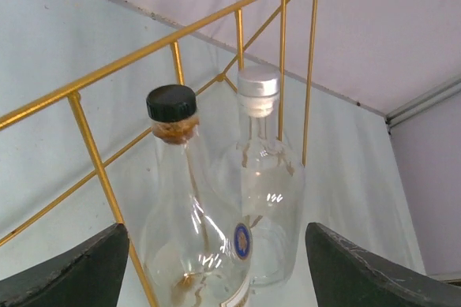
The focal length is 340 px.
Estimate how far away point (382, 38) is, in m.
0.603
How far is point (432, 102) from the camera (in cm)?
77.3
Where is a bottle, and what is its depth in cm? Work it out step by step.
Position in the image: (196, 238)
Opposite edges: (147, 219), (243, 222)
Span in the image = √((243 - 147)² + (222 - 219)²) = 96 px
True span ≈ 7.1 cm
Distance from the camera = focal length · true span / span in the image = 340 · 7.1 / 96 = 25.1 cm
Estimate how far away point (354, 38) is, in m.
0.598
